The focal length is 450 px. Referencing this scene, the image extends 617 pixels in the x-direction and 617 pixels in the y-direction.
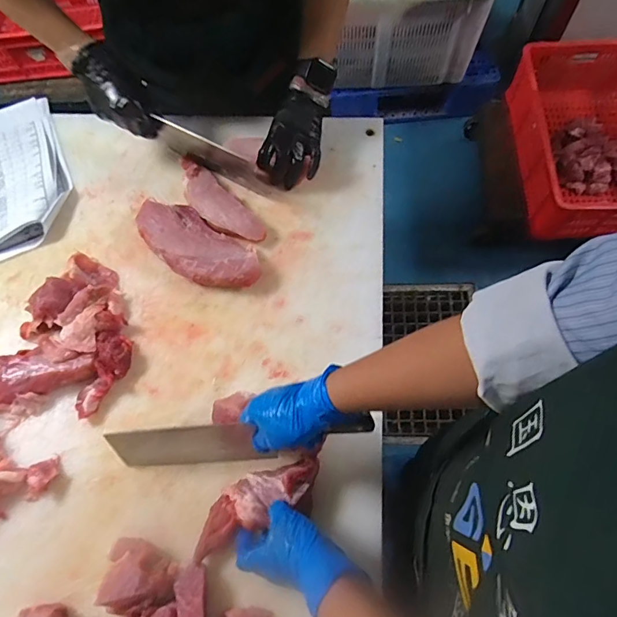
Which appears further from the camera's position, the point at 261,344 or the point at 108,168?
the point at 108,168

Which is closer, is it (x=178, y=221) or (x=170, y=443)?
(x=170, y=443)

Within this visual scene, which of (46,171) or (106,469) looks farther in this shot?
(46,171)

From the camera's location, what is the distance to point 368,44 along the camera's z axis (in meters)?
1.30

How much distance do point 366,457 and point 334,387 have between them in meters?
0.17

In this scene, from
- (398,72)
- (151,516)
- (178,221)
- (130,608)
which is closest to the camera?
(130,608)

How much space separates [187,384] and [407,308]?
952mm

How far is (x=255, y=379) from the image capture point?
0.59 m

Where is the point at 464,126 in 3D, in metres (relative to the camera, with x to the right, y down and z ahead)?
(0.509, -0.595, 1.458)

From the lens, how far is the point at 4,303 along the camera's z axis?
0.66 meters

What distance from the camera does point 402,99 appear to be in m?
1.52

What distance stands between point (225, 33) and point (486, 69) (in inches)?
41.16

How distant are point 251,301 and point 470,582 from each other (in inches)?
17.43

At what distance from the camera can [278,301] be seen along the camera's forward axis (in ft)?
2.09

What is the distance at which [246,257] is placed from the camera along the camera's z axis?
622mm

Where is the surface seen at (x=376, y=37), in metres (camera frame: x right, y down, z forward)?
(0.195, -0.772, 1.272)

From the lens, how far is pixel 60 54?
24.87 inches

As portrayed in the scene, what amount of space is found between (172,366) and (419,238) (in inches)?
38.71

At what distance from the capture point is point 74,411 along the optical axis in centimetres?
58.8

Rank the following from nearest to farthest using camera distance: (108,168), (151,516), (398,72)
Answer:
(151,516) < (108,168) < (398,72)

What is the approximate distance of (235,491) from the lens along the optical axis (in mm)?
508

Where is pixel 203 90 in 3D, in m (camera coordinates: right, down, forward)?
(-0.171, -0.353, 0.724)

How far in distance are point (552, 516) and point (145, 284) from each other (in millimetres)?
583
